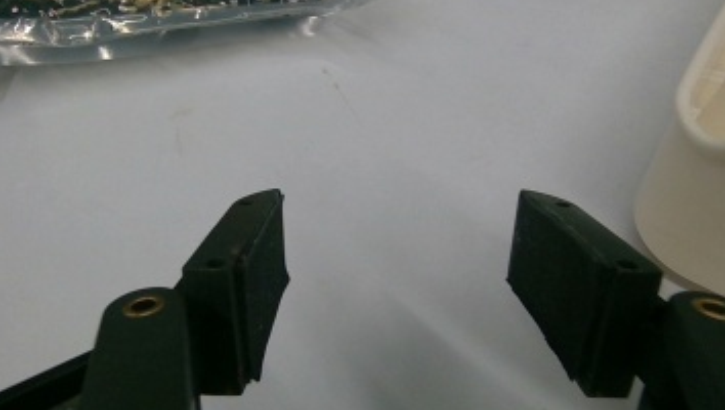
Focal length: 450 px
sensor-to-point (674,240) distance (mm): 125
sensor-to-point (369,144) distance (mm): 183
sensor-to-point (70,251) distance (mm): 161
